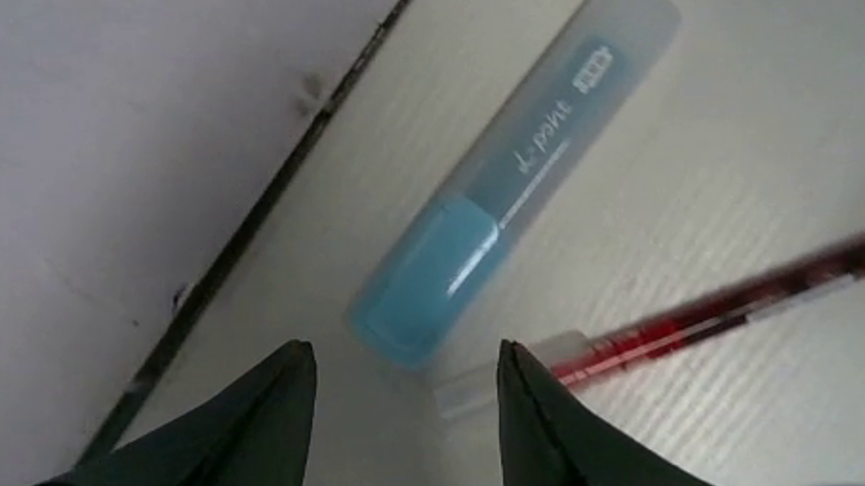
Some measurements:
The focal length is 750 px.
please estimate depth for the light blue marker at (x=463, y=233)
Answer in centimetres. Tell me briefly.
Roughly 18.9 cm.

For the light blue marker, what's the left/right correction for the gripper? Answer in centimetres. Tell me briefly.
Something like 1.3 cm to the right.

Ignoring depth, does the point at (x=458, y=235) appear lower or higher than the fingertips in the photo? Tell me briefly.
In the photo, the point at (x=458, y=235) appears higher than the fingertips.

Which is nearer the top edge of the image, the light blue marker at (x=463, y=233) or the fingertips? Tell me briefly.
The light blue marker at (x=463, y=233) is nearer the top of the image than the fingertips.

